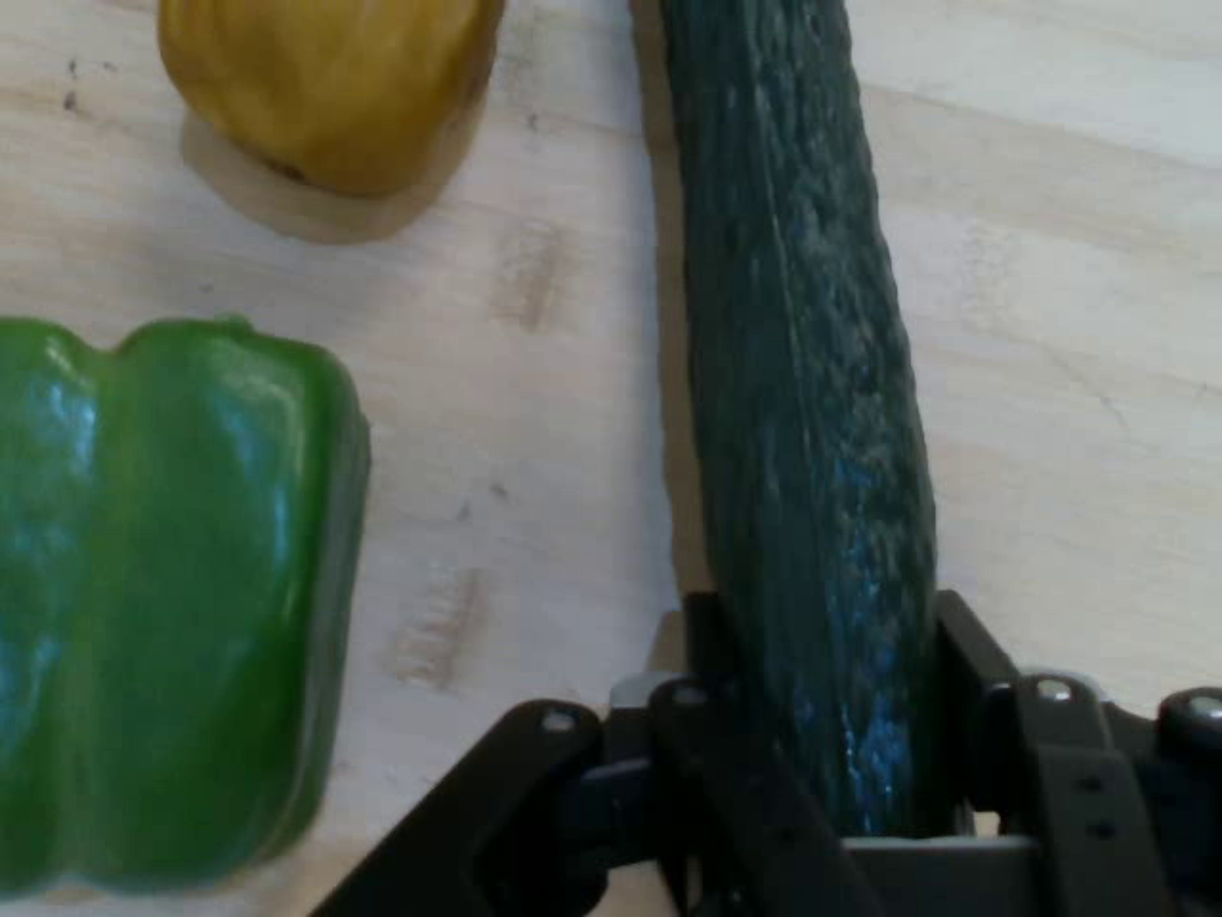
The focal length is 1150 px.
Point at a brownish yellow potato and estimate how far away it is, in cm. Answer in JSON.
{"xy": [350, 94], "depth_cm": 19.5}
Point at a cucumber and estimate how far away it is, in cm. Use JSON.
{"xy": [804, 390], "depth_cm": 16.0}
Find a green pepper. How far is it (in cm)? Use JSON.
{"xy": [184, 469], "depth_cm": 15.8}
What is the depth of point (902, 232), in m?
0.234
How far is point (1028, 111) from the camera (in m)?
0.242
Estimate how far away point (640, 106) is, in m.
0.241
